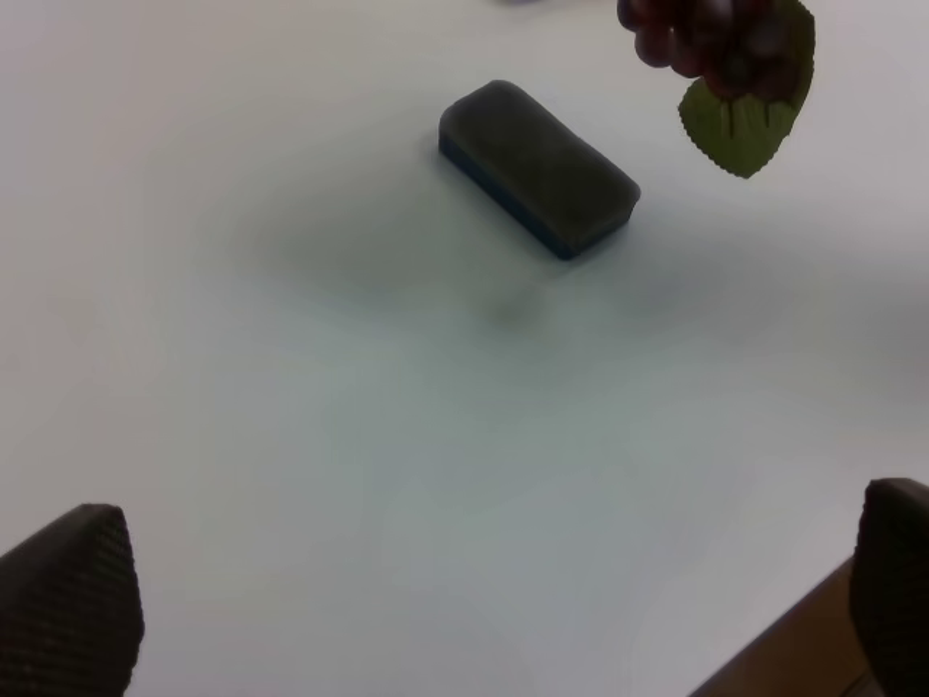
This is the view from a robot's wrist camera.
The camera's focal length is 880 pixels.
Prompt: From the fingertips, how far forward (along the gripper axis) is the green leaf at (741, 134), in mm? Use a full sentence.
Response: Depth-wise, along the approach, the green leaf at (741, 134) lies in front of the fingers by 273 mm.

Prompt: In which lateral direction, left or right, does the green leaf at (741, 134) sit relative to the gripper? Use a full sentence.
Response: The green leaf at (741, 134) is positioned to the gripper's right.

